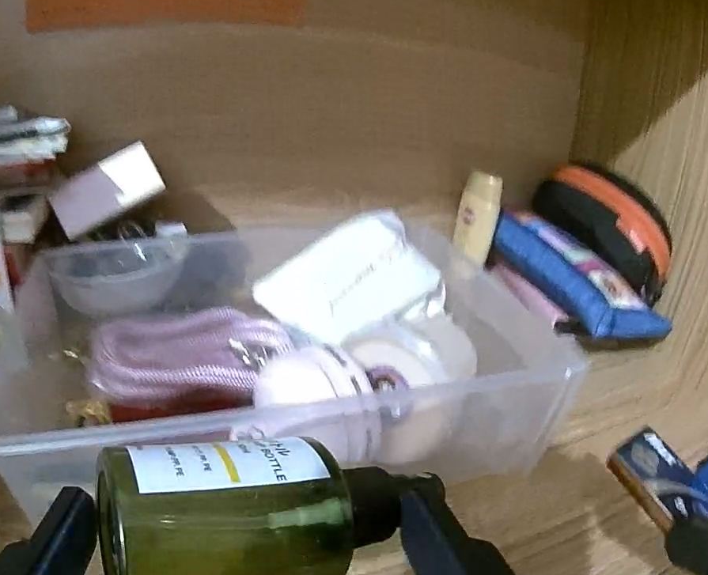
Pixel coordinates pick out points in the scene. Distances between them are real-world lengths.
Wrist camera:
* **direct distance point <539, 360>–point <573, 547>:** 99 millimeters
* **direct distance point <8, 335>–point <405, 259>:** 220 millimeters
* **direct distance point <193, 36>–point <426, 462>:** 321 millimeters
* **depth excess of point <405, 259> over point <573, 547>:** 88 millimeters
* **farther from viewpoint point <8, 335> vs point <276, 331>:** point <276, 331>
